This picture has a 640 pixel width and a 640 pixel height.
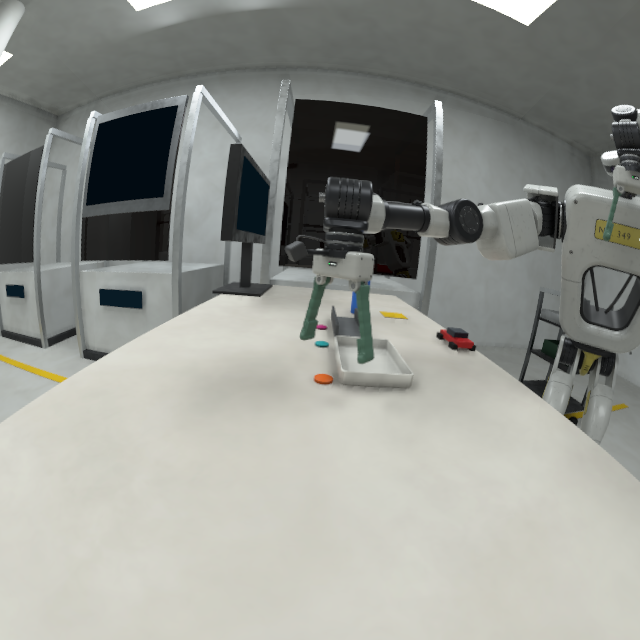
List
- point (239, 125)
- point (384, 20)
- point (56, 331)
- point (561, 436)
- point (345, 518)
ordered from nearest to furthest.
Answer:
point (345, 518) → point (561, 436) → point (384, 20) → point (56, 331) → point (239, 125)

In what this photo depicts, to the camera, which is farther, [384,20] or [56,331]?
[56,331]

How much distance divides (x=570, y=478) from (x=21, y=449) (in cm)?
71.7

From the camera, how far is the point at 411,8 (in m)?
1.482

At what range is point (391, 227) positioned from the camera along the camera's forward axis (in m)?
0.546

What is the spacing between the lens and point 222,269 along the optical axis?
10.474 ft

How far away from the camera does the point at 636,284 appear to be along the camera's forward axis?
0.518 m

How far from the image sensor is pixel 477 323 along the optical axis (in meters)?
3.758

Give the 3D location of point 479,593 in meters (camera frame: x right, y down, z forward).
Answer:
(0.130, 0.223, 0.131)

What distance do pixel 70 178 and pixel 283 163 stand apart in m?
3.786

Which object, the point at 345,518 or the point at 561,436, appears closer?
the point at 345,518

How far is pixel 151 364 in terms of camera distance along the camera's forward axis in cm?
50.2

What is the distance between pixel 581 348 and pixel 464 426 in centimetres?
76.2

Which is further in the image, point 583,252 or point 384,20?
point 384,20

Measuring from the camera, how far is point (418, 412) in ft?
1.420

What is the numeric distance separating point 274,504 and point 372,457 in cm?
13.8

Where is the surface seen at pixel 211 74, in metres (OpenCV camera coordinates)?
(-1.561, -3.532, 2.855)

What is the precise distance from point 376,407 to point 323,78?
13.835ft

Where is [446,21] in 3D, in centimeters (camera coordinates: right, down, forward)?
(126.8, -299.3, 154.1)

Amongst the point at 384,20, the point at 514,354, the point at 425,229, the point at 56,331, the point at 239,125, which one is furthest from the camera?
the point at 514,354

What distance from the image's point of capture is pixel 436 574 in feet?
0.522

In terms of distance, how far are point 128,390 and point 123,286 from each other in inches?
85.81

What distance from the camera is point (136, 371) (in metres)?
0.463
